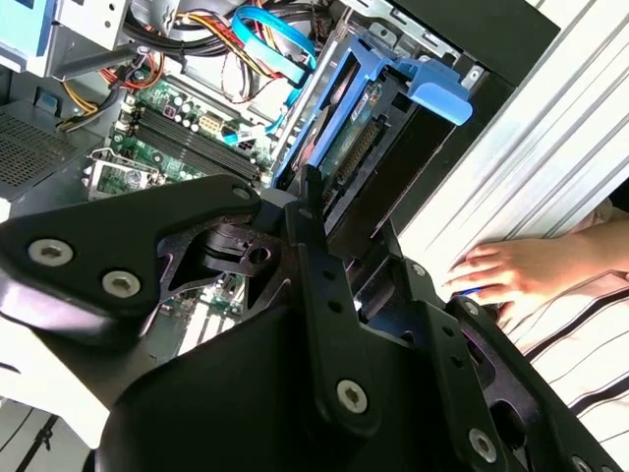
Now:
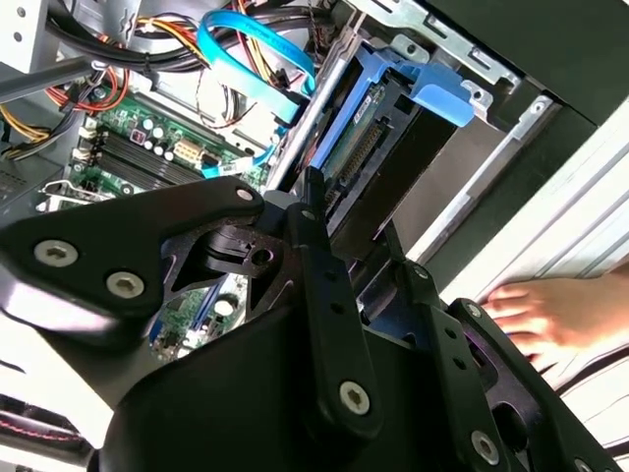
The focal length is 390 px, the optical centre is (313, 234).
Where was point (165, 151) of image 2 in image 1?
[191, 124]
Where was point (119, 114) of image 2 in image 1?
[154, 93]
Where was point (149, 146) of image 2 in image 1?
[179, 119]
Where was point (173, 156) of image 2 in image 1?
[198, 128]
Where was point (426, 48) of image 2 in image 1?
[394, 33]
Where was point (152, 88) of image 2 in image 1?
[182, 72]
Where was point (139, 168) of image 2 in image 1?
[168, 139]
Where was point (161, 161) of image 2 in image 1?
[188, 133]
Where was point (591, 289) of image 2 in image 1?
[553, 247]
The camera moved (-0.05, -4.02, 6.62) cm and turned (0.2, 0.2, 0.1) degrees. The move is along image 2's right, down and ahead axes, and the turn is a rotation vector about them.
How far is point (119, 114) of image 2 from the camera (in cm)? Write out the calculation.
Same point in image 1: (154, 93)
Lens distortion: small
Corrected for the turn = (154, 93) rotated by (-0.2, -0.2, -0.1) degrees = (152, 95)
Shift in x = 152 − 119 = 33 px
Pixels from centre = 152 − 313 = -161 px
Depth = (focal length × move right − pixels from centre × move ahead) ÷ shift = (390 × (-0.05) − (-161) × 6.62) ÷ 33 = (-19.5 − (-1065.82)) ÷ 33 = 1046.32 ÷ 33 = 31.7 cm
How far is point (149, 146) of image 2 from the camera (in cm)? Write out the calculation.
Same point in image 1: (179, 119)
Lens distortion: small
Corrected for the turn = (179, 119) rotated by (-0.2, -0.2, -0.1) degrees = (177, 121)
Shift in x = 177 − 149 = 28 px
Pixels from centre = 177 − 313 = -136 px
Depth = (focal length × move right − pixels from centre × move ahead) ÷ shift = (390 × (-0.05) − (-136) × 6.62) ÷ 28 = (-19.5 − (-900.32)) ÷ 28 = 880.82 ÷ 28 = 31.5 cm
